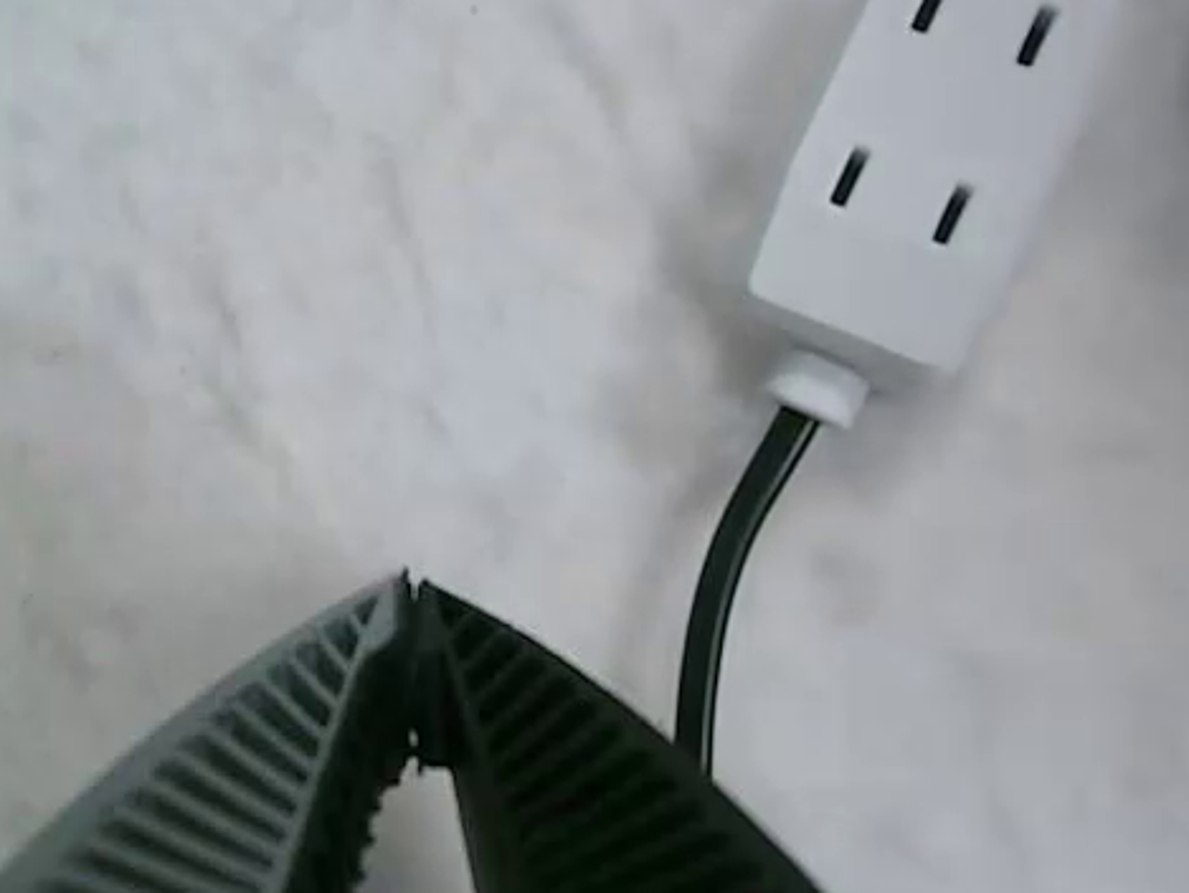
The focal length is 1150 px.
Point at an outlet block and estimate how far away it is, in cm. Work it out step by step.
Position in the image: (929, 150)
Edge pixels: (818, 106), (1041, 209)
Size in the image = sqrt((1041 - 818)**2 + (209 - 106)**2) = 246 px
Real size ~ 2.5 cm
Distance = focal length * real size / size in the image = 1150 * 2.5 / 246 = 11.7 cm
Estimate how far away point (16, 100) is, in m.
0.174
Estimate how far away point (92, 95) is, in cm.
17.0
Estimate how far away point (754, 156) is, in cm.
14.2
